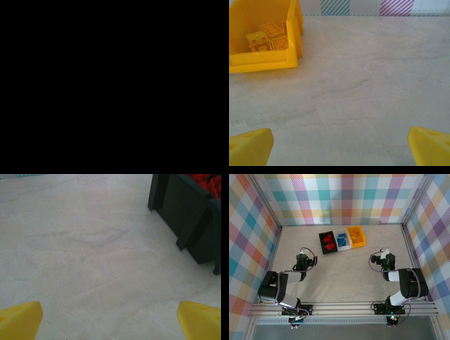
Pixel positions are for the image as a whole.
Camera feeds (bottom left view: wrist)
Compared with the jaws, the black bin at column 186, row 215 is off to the right.
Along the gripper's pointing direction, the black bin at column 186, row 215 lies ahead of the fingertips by 10.0cm.
